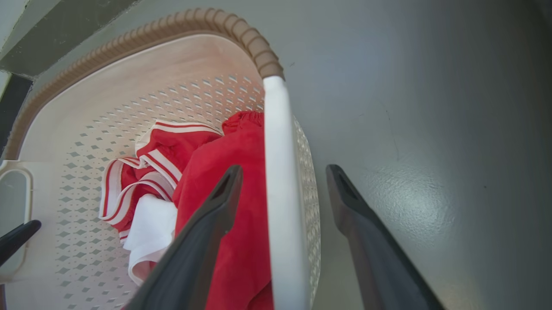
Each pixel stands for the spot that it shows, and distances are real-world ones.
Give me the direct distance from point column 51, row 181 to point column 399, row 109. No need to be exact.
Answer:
It's about 349 millimetres.
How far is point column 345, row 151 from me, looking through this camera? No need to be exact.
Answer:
About 217 millimetres.
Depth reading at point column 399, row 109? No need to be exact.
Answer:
205 millimetres or so.
